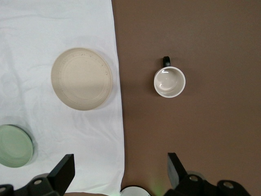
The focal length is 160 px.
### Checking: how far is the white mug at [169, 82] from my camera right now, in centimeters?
55.9cm

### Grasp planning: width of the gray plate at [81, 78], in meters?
0.226m

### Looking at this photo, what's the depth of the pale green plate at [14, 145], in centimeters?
67.3cm

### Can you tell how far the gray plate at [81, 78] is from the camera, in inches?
22.7in

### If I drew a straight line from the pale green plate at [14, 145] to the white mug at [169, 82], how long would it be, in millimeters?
699mm

